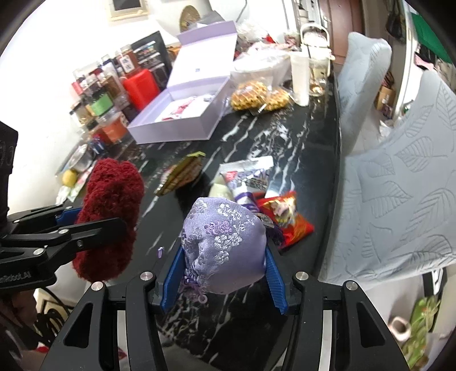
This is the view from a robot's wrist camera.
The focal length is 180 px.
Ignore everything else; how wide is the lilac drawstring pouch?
0.049 metres
